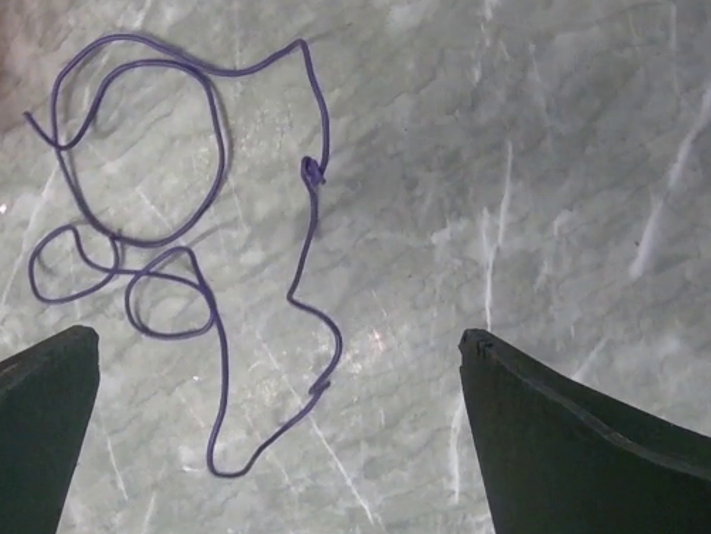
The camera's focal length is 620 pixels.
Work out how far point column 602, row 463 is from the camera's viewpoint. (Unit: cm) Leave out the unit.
8.1

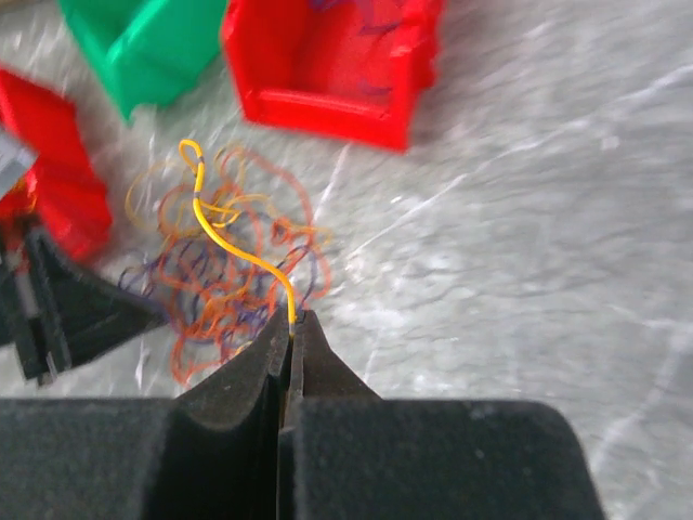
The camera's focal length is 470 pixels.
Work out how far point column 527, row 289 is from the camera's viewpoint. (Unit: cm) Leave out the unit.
29.4

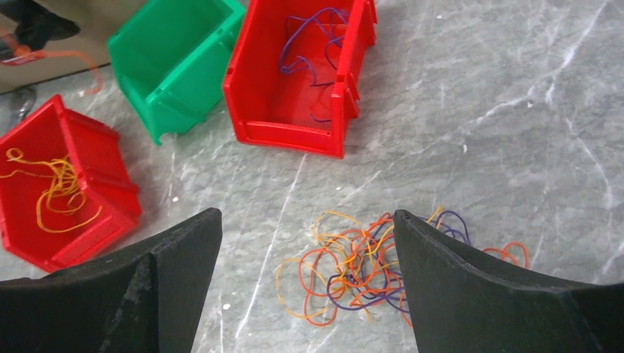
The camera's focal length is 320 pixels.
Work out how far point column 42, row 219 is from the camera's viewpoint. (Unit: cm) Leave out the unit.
38.5

